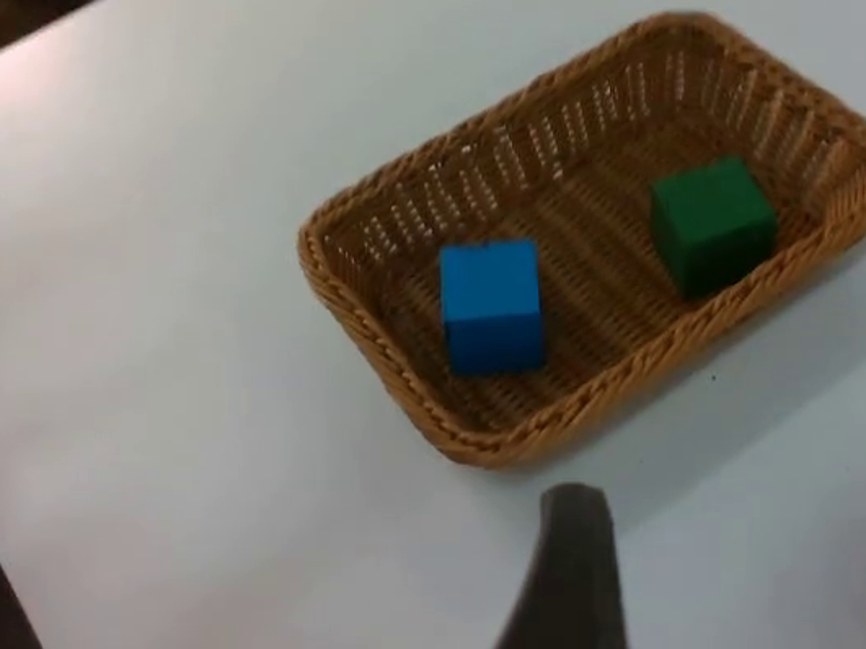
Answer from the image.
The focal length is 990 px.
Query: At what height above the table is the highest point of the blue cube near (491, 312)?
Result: 2.4 in
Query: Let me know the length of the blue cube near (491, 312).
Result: 2.7 in
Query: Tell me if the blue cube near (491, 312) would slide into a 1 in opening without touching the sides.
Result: no
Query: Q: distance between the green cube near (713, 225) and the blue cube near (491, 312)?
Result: 4.9 in
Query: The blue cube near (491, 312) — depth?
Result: 19.6 in
